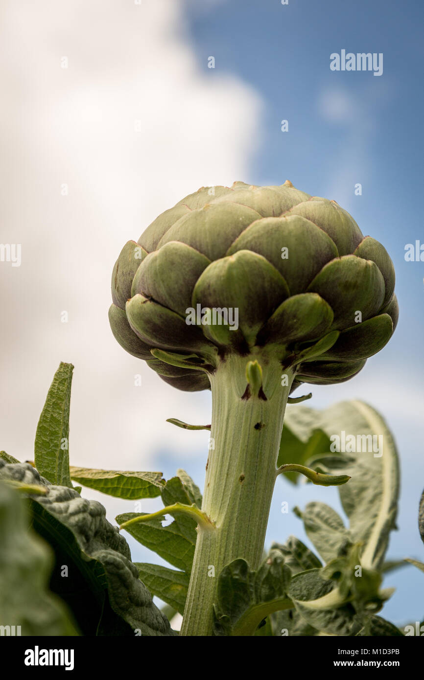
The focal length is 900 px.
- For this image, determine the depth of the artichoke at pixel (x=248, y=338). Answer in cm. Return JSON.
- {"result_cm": 32.8}
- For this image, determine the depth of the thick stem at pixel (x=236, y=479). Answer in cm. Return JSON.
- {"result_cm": 32.4}
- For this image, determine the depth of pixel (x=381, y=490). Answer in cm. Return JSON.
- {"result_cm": 48.7}
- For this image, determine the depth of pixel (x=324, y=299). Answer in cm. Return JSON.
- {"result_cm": 32.1}
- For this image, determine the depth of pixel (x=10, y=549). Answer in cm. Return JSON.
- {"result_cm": 21.0}
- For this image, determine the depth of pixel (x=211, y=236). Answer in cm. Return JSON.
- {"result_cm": 32.0}
